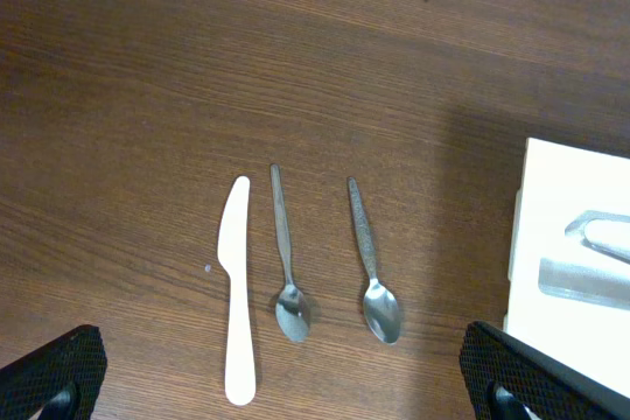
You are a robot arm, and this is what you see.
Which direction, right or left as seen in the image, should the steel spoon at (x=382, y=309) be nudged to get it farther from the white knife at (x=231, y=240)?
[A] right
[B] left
[A]

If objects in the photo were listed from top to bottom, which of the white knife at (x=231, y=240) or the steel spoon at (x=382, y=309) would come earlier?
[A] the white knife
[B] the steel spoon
[A]

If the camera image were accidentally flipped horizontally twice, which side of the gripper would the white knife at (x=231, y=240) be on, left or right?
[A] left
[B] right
[A]

